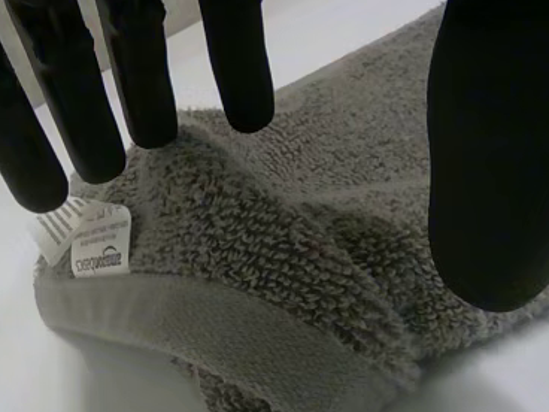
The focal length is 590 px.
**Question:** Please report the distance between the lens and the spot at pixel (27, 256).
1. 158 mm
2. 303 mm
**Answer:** 2

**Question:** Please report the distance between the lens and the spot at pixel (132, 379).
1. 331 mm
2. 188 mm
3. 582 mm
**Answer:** 2

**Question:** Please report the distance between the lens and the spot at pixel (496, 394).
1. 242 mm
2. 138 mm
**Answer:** 2

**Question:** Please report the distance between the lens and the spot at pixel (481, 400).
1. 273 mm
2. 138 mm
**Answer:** 2

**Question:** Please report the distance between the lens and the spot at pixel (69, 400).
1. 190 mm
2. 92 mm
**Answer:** 1

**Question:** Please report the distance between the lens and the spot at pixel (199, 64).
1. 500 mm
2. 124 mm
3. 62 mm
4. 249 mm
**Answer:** 1

